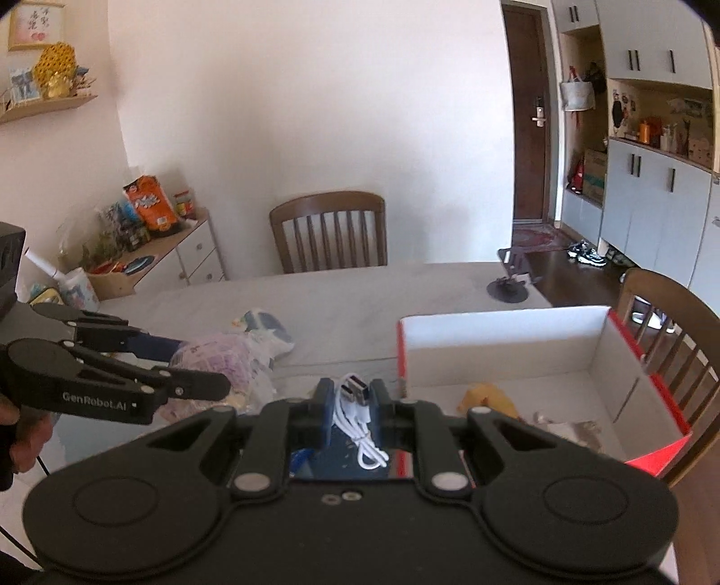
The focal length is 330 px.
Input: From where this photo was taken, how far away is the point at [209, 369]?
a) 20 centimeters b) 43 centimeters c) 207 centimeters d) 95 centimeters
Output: a)
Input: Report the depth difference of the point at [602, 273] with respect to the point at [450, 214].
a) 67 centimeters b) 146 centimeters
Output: a)
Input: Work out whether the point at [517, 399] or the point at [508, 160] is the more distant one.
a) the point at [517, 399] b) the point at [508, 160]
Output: b)
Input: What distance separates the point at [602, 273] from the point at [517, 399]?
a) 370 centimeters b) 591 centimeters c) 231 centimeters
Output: c)
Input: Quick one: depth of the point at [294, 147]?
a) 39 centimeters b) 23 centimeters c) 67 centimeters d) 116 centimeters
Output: d)
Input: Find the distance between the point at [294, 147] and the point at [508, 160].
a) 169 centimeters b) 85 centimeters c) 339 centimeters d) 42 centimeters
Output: b)
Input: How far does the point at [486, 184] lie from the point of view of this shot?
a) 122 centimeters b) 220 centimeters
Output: a)
